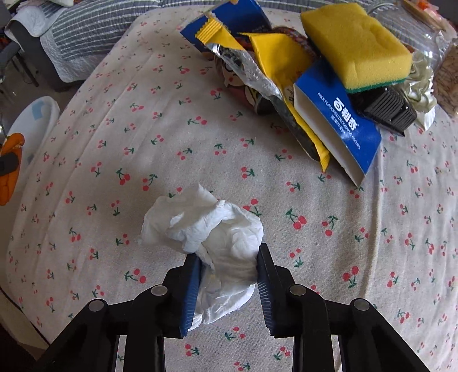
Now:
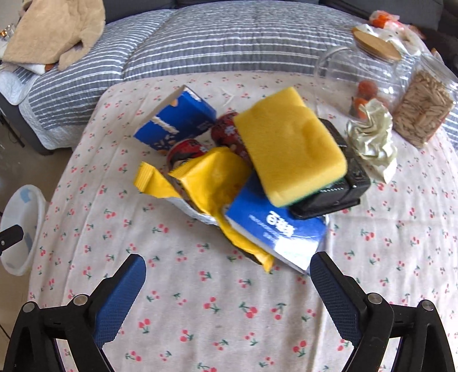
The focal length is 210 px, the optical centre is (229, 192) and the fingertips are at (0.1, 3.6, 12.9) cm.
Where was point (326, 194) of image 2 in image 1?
[385, 100]
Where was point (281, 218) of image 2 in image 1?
[346, 108]
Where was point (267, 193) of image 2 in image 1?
[340, 70]
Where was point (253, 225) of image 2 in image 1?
[321, 104]
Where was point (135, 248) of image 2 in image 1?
[162, 139]
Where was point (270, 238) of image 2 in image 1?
[337, 123]
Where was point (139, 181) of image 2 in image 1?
[204, 34]
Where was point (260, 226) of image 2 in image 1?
[327, 107]
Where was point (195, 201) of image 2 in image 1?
[262, 66]
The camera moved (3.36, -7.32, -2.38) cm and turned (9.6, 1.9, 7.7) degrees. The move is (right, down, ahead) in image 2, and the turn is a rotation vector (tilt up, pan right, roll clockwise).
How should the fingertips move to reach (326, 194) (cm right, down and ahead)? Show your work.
Same point in image 1: (385, 100)
Lens distortion: too large to triangulate
Depth by eye ≈ 16.0 cm
Right of the camera ≈ 7.9 cm
Down from the camera ≈ 0.2 cm
From the fingertips = (right, down, depth) − fingertips = (7.9, 0.2, 16.0) − (0.1, 3.6, 12.9) = (7.8, -3.4, 3.1) cm
Between the fingers? no
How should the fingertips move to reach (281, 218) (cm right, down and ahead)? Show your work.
Same point in image 1: (346, 108)
Lens distortion: too large to triangulate
Depth by eye ≈ 17.0 cm
Right of the camera = (x − centre x) × depth / focal length = (281 − 229) × 17.0 / 210 = 4.2 cm
Down from the camera = (y − centre y) × depth / focal length = (218 − 192) × 17.0 / 210 = 2.1 cm
From the fingertips = (right, down, depth) − fingertips = (4.2, 2.1, 17.0) − (0.1, 3.6, 12.9) = (4.1, -1.5, 4.1) cm
Between the fingers? no
